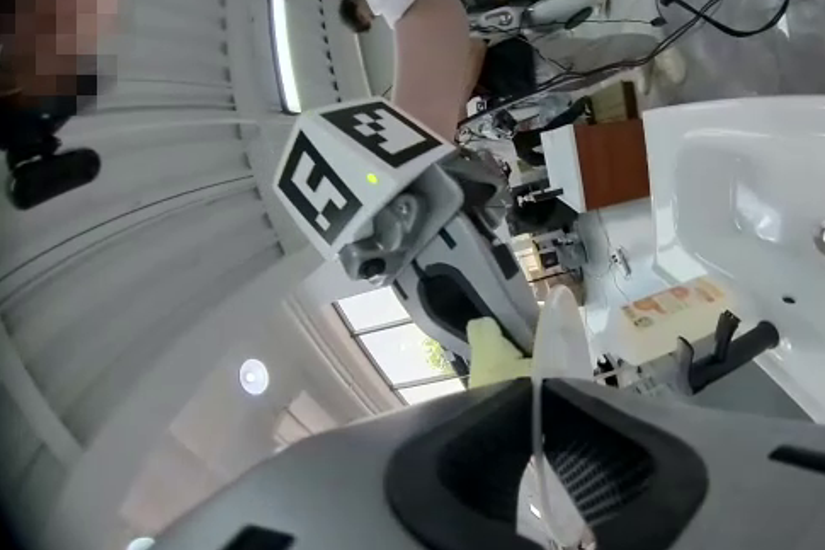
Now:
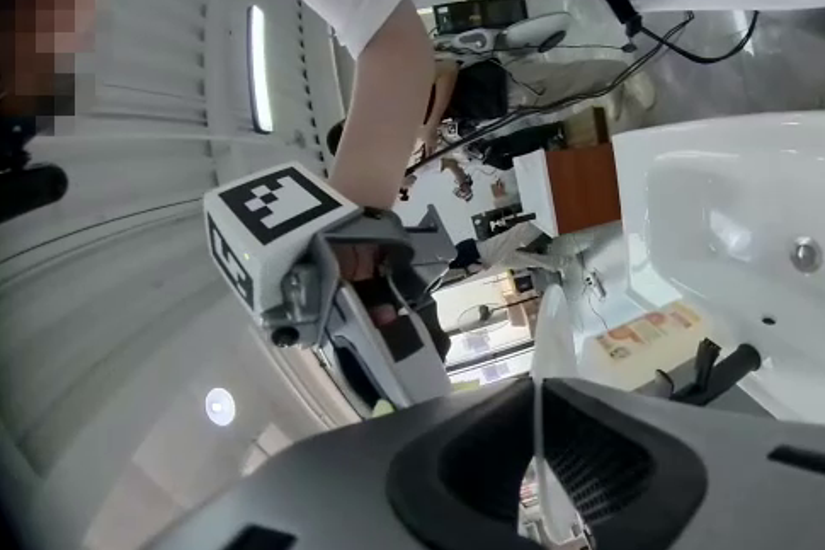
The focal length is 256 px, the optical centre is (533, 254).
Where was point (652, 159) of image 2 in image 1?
[681, 136]
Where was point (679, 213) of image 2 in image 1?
[707, 191]
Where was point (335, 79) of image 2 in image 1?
[359, 59]
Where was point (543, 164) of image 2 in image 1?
[572, 139]
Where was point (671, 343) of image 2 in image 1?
[693, 314]
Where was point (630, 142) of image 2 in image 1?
[659, 118]
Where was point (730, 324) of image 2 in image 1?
[752, 301]
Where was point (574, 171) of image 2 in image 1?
[602, 146]
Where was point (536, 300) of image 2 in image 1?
[558, 278]
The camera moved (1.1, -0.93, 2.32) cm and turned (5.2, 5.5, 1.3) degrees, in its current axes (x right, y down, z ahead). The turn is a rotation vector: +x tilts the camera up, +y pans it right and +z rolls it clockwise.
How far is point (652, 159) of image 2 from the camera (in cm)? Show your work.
Same point in image 1: (681, 136)
Lens distortion: too large to triangulate
Estimated depth ≈ 43.2 cm
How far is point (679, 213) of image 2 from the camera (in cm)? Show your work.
Same point in image 1: (707, 191)
Lens distortion: too large to triangulate
Estimated depth ≈ 42.3 cm
